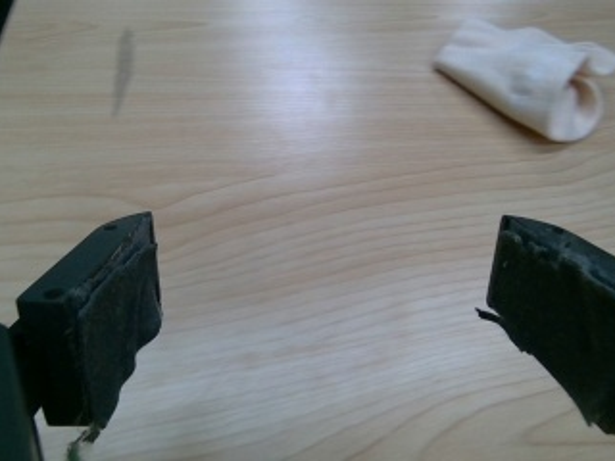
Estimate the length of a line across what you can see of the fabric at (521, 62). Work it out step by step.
True size ≈ 9.9 cm
Edges: (458, 28), (602, 107)
Apparent size = √((602 - 458)² + (107 - 28)²) = 164 px
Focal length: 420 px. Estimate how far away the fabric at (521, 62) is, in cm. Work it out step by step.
Distance = focal length · true size / apparent size = 420 · 9.9 / 164 = 25.4 cm
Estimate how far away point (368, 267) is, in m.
0.178
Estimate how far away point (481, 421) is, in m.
0.144
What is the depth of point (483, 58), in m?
0.258
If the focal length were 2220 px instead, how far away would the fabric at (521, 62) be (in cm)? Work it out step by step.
Distance = focal length · true size / apparent size = 2220 · 9.9 / 164 = 134.0 cm
